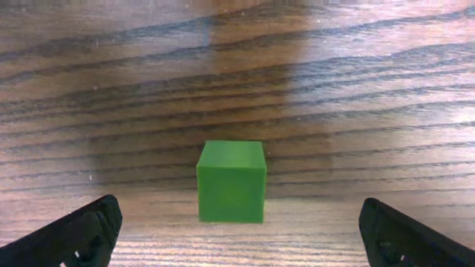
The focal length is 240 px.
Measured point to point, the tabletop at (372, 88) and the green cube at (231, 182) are 7.3 cm apart.
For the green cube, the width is 2.5 cm.
